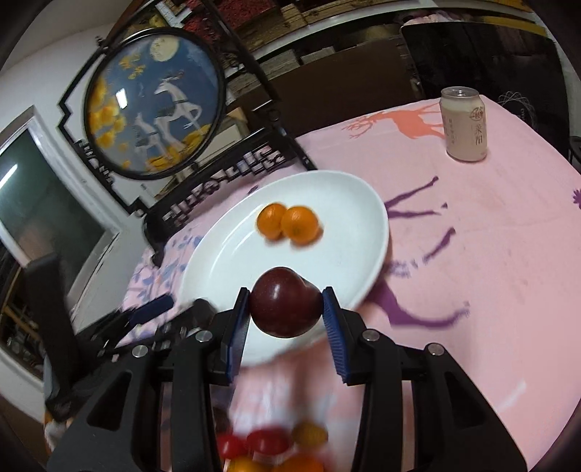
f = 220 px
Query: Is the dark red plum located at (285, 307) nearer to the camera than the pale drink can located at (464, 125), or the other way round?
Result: The dark red plum is closer.
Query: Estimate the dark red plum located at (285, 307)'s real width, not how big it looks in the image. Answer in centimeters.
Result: Close to 3.8 cm.
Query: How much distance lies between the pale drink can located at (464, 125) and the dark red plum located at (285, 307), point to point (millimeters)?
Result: Around 274 mm, point to point.
